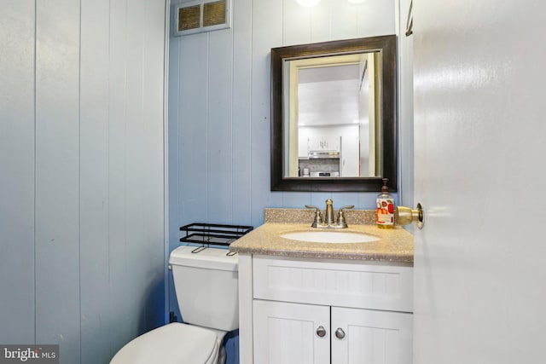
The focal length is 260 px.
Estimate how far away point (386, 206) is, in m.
1.21
